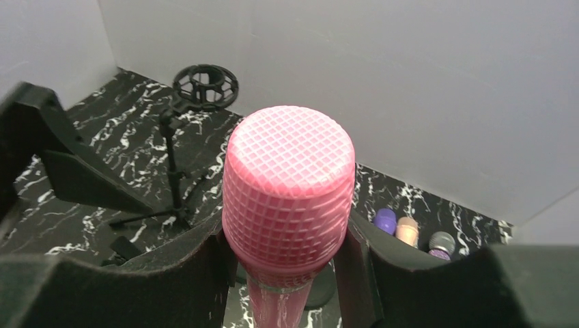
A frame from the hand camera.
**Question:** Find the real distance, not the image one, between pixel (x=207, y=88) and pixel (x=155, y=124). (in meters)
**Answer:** 0.394

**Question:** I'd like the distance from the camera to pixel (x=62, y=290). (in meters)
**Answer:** 0.035

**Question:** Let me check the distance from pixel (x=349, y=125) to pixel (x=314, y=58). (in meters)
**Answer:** 0.185

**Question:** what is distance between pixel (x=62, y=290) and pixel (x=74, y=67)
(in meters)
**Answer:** 0.919

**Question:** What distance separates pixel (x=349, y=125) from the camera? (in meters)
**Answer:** 0.731

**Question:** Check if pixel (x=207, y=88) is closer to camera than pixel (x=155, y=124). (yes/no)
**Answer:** Yes.

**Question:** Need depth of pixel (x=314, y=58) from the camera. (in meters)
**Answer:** 0.649

